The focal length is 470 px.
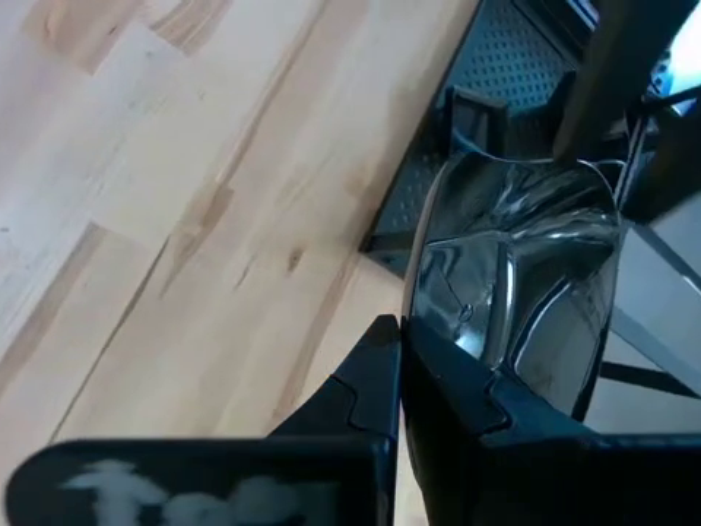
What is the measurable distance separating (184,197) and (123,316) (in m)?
0.085

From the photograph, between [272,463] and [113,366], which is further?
[113,366]

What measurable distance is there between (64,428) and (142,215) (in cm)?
13.6

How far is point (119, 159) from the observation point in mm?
303

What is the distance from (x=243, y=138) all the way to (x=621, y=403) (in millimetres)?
2028

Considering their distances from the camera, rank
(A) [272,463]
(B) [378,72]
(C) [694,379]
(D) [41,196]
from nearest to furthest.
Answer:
(A) [272,463] < (D) [41,196] < (C) [694,379] < (B) [378,72]

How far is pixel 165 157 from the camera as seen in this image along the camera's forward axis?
31.6 cm

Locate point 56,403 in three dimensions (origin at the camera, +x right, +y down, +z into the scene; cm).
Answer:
(-17.4, 8.3, 28.4)

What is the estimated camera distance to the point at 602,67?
88mm

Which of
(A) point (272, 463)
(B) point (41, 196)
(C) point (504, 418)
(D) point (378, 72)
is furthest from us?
(D) point (378, 72)

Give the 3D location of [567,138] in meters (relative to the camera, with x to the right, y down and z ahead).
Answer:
(0.044, -0.026, 0.096)

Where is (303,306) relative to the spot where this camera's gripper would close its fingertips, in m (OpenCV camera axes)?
(-0.049, 0.014, 0.247)

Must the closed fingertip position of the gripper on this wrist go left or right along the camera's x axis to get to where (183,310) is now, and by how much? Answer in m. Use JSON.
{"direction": "left", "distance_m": 0.124}

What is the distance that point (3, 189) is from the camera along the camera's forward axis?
0.903 feet

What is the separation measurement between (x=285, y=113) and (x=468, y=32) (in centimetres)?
20.3

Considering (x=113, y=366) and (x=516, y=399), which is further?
(x=113, y=366)

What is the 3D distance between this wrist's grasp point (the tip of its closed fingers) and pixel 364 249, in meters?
0.273

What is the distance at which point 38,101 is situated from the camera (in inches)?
11.18

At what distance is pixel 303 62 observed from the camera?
1.185ft

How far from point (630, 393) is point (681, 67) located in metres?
1.720

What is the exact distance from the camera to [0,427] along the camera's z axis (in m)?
0.272

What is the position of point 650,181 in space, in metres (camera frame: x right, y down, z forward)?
(0.061, -0.017, 0.094)

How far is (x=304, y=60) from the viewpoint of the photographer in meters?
0.362

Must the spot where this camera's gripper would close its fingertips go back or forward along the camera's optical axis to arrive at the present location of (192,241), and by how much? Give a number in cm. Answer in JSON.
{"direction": "forward", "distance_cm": 21.2}

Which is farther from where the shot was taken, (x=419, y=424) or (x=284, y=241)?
(x=284, y=241)

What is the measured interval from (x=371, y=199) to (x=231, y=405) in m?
0.188

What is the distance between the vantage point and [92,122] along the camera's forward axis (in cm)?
29.7
